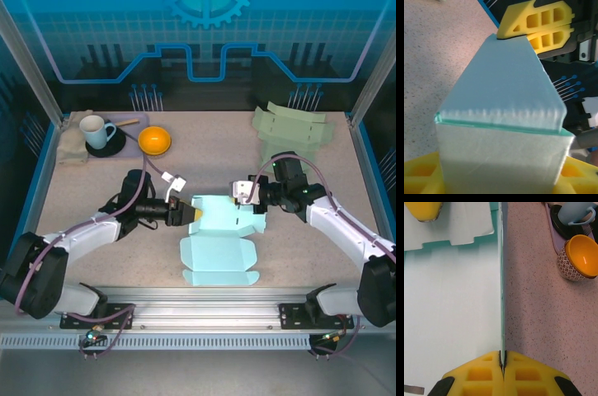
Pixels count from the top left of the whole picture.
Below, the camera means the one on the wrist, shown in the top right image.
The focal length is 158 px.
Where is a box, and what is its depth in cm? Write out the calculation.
Location: (500, 101)
Endpoints: (435, 113), (566, 113)
Span in pixels = 566 - 435 = 131 px
Real span ~ 4.0 cm
Depth = focal length * real span / span in pixels = 158 * 4.0 / 131 = 4.8 cm
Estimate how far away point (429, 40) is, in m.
0.314
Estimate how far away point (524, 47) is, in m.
0.107
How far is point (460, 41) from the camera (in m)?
0.388
